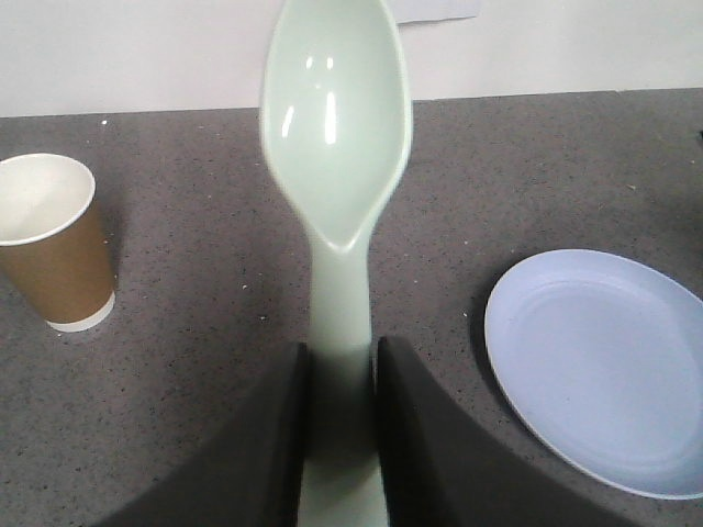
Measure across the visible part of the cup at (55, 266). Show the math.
Real size ≈ 14.7 cm
Edges: (33, 154), (69, 330)
Apparent size = √((69 − 33)² + (330 − 154)²) = 180 px
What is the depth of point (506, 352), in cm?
46.2
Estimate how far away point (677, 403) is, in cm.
45.3
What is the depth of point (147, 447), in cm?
40.4
